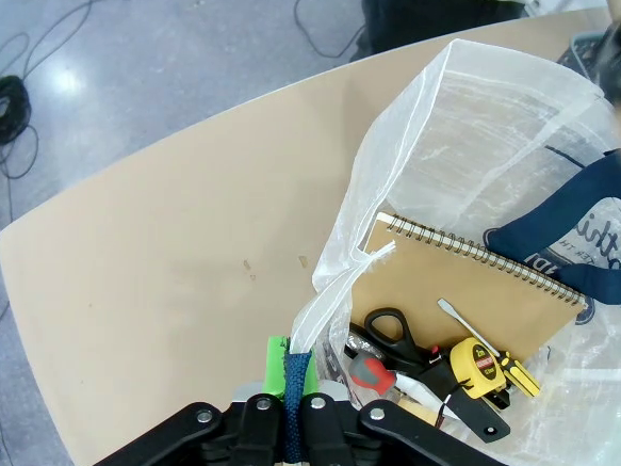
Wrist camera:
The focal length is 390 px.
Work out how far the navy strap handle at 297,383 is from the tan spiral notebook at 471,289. About 8.2 inches
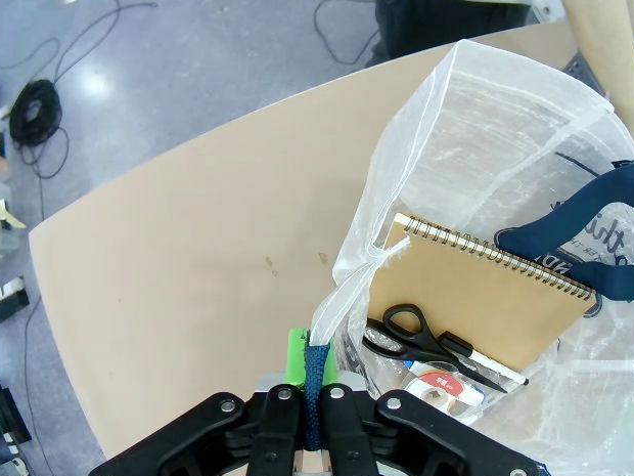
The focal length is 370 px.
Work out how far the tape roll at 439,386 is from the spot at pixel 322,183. About 9.4 inches
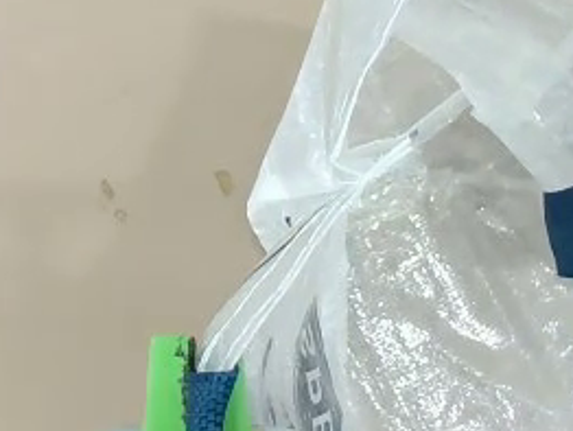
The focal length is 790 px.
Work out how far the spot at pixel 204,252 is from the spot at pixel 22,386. About 4.5 inches
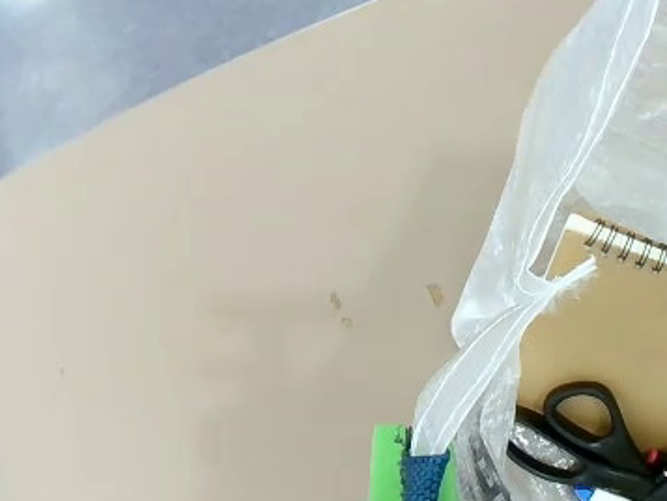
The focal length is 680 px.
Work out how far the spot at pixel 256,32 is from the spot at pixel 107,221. About 41.7 inches
